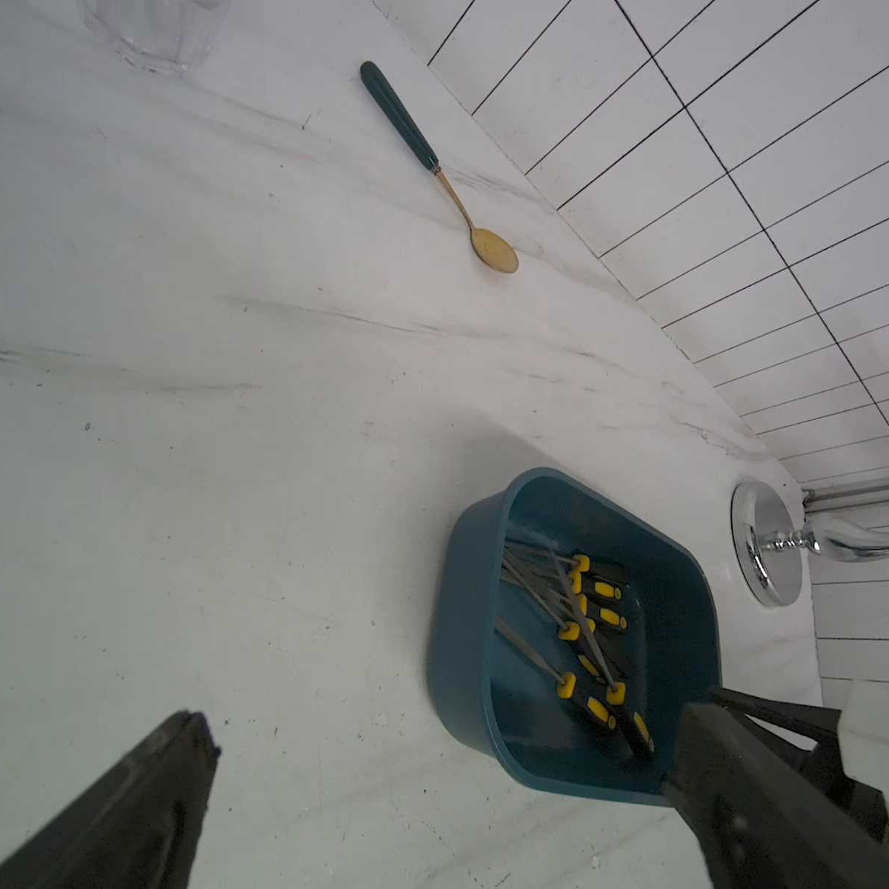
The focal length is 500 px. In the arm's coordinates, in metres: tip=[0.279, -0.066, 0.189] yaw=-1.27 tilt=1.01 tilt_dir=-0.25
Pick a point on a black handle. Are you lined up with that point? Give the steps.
Black handle: at (373, 78)
Going straight down, the gripper lands at: (179, 672)
Offset right in the image ≈ 0.076 m
Offset up in the image ≈ 0.394 m
Image right, in the arm's axes = (cos(yaw), sin(yaw)) = (cos(-1.27), sin(-1.27)) = (0.296, -0.955)
Image up, in the arm's axes = (-sin(yaw), cos(yaw)) = (0.955, 0.296)
Move = offset right · image right + offset up · image up = 0.076 · (0.296, -0.955) + 0.394 · (0.955, 0.296) = (0.399, 0.044) m
New position = tip + move = (0.279, -0.066) + (0.399, 0.044) = (0.678, -0.022) m
Length of the move = √(0.399² + 0.044²) = 0.401 m
Lined up (within 0.02 m)? 0.401 ≥ 0.02, so no
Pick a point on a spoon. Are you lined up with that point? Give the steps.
Spoon: at (492, 248)
Going straight down, the gripper lands at: (179, 672)
Offset right in the image ≈ 0.202 m
Offset up in the image ≈ 0.309 m
Image right, in the arm's axes = (cos(yaw), sin(yaw)) = (cos(-1.27), sin(-1.27)) = (0.296, -0.955)
Image up, in the arm's axes = (-sin(yaw), cos(yaw)) = (0.955, 0.296)
Move = offset right · image right + offset up · image up = 0.202 · (0.296, -0.955) + 0.309 · (0.955, 0.296) = (0.355, -0.101) m
New position = tip + move = (0.279, -0.066) + (0.355, -0.101) = (0.634, -0.167) m
Length of the move = √(0.355² + (-0.101)²) = 0.369 m
Lined up (within 0.02 m)? 0.369 ≥ 0.02, so no
